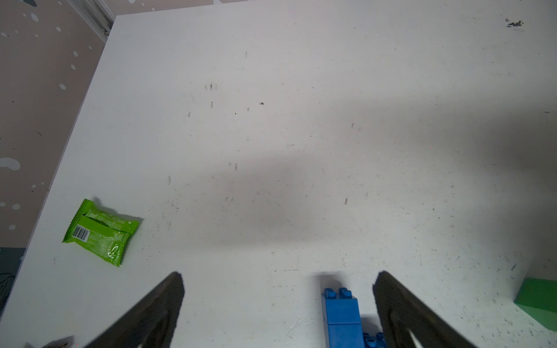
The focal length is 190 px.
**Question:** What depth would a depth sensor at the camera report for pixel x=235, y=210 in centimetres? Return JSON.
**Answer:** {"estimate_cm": 26.2}

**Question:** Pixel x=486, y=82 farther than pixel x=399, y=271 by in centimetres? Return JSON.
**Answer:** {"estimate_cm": 8.1}

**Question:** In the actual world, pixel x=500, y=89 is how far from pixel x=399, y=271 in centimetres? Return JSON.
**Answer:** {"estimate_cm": 31.0}

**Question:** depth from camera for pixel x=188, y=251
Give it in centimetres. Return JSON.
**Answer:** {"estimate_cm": 24.8}

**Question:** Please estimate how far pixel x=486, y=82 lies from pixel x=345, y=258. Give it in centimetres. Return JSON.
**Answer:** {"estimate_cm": 34.2}

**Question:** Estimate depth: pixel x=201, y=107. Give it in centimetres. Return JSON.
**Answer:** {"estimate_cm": 32.7}

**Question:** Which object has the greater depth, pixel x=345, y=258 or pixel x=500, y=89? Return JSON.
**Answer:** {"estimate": "pixel x=500, y=89"}

